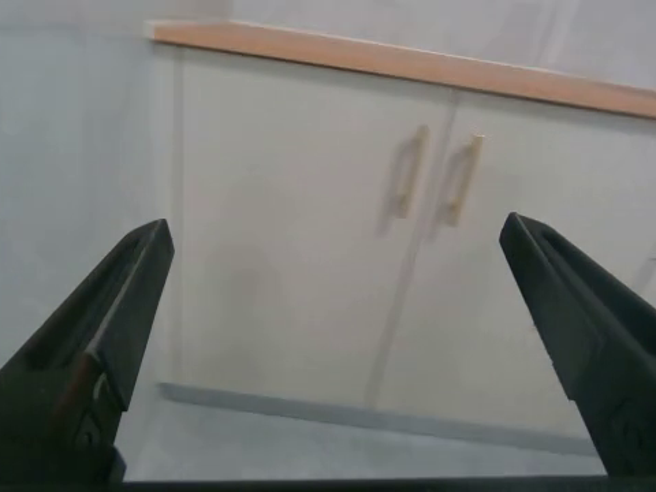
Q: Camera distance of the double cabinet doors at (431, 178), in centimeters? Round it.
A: 72 cm
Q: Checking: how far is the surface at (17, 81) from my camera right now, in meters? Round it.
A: 0.38 m
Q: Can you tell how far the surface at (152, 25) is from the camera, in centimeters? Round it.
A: 61 cm
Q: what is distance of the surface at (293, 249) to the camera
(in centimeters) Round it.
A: 78 cm
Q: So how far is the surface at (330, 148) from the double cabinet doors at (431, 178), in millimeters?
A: 169 mm
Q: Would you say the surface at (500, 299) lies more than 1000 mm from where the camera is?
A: No
